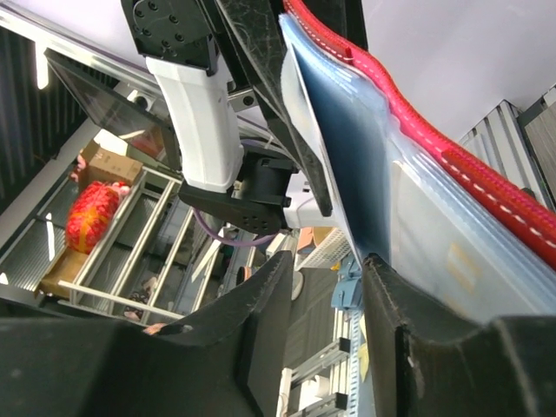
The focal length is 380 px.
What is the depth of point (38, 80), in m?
3.283
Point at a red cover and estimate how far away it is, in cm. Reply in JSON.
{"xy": [95, 206], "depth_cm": 350.3}
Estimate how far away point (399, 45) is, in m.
0.614
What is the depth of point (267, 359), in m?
0.076
